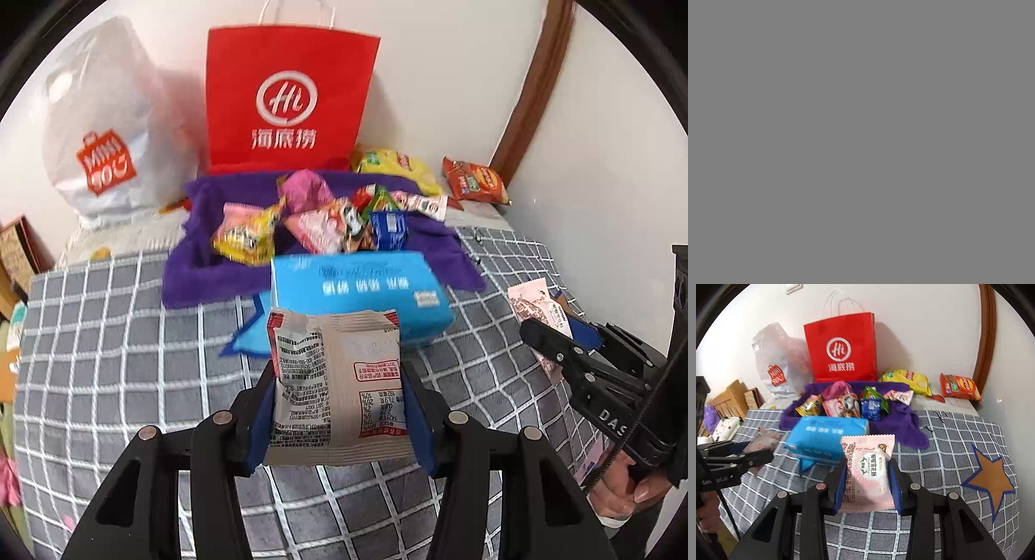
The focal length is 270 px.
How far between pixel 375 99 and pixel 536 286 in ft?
1.491

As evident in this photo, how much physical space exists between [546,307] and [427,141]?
0.515 meters

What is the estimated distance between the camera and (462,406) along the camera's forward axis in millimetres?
229

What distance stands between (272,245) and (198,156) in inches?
9.12

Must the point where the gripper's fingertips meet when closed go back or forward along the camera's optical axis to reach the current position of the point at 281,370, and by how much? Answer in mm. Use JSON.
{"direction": "back", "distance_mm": 30}

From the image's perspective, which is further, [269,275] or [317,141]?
[317,141]

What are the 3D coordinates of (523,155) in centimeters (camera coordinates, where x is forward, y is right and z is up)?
(50.7, 49.3, 38.8)

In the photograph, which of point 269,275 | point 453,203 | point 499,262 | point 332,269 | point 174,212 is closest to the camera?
point 332,269

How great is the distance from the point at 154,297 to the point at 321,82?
34.4 centimetres

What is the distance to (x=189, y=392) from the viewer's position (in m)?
0.193

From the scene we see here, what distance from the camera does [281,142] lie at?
33.9cm

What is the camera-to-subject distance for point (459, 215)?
462 millimetres

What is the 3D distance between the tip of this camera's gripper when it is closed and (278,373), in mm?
40

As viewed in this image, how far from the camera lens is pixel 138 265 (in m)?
0.249

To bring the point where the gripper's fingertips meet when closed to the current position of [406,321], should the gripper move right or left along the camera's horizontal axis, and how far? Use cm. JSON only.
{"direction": "right", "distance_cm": 5.4}

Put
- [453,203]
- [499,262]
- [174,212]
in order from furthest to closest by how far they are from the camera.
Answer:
[453,203] → [499,262] → [174,212]

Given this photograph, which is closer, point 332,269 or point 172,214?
point 332,269

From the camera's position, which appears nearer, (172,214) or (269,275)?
(269,275)

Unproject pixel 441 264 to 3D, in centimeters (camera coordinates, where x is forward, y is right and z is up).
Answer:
(30.7, 12.6, 4.3)

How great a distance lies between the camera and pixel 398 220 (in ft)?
1.059

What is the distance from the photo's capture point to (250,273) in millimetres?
243

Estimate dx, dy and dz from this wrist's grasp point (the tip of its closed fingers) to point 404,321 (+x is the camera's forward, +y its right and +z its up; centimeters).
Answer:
(8.3, 5.3, 1.7)

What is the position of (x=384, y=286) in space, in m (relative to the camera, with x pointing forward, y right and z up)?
(0.227, 0.038, 0.012)

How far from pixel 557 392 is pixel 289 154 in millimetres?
513

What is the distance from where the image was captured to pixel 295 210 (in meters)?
0.282

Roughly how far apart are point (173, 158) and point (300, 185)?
200 mm

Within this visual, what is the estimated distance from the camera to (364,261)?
240 mm
